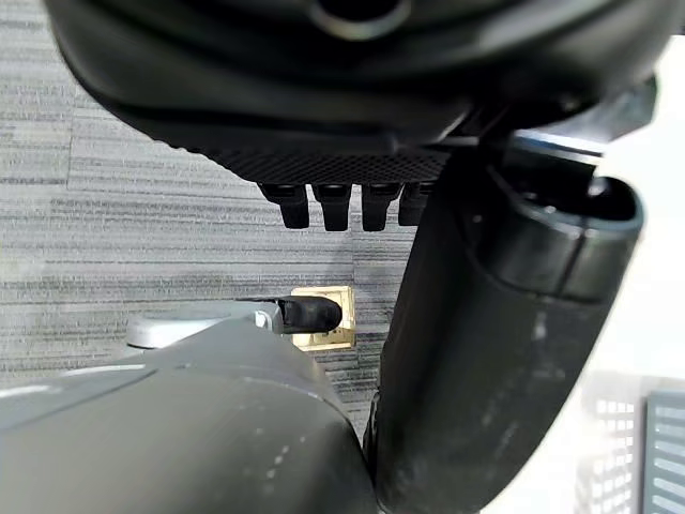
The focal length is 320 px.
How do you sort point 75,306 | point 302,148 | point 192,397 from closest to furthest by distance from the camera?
point 302,148, point 192,397, point 75,306

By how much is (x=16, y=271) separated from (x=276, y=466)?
0.71 meters

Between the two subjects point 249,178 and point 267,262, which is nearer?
point 249,178

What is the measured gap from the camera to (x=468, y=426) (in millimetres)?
56

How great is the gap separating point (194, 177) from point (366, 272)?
0.36 meters

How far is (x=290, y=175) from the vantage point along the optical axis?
85 mm

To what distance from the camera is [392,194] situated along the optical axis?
0.12 metres

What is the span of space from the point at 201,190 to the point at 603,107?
0.65 meters

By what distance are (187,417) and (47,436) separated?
2.6cm

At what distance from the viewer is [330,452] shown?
78mm

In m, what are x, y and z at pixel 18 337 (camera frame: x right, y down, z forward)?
(-0.547, 0.105, 0.511)

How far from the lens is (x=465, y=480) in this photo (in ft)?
0.21

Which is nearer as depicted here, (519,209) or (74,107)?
(519,209)

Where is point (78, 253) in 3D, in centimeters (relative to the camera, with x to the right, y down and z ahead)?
(-47.2, -3.2, 54.1)

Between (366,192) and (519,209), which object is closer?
(519,209)

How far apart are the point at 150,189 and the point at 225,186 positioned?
125 mm

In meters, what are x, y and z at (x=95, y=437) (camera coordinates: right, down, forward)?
(-0.057, 0.035, 0.069)

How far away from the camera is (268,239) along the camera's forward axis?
60.0 cm

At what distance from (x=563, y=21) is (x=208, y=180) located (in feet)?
2.14

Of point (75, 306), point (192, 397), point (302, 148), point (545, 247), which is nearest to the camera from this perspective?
point (545, 247)

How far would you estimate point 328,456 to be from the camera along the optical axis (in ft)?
0.25

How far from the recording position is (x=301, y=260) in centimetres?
60.5

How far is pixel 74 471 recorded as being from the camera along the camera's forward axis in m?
0.06
